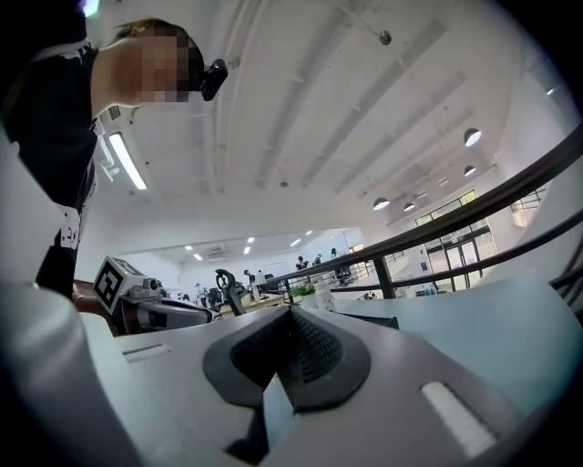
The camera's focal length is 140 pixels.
Q1. Is the spot at pixel [280, 262] farther from the camera than the spot at pixel [347, 170]? Return a boolean.
A1. true

Q2. Is the spot at pixel [188, 294] farther from the camera than the spot at pixel [263, 131]? Return a boolean.
A2. true

Q3. Guess how far the spot at pixel [260, 208] is from the lens. No need to be exact.
A3. 12 feet

Q4. What's the spatial distance between the spot at pixel [311, 151] and the spot at pixel [347, 170]? No need to be exact.
A4. 5 feet

Q5. Range to the spot at pixel [311, 151]? No need to be exact.
A5. 11 feet

Q6. How much is the distance from the spot at pixel [280, 262] to the spot at pixel [188, 294]? No need to be exact.
A6. 13 feet

Q7. Report the point-to-point distance between the spot at pixel [263, 131] and the spot at pixel [238, 205]. No need to be exact.
A7. 6 feet

Q8. Guess how far the spot at pixel [238, 205] is from the lens. No need to be exact.
A8. 11 feet

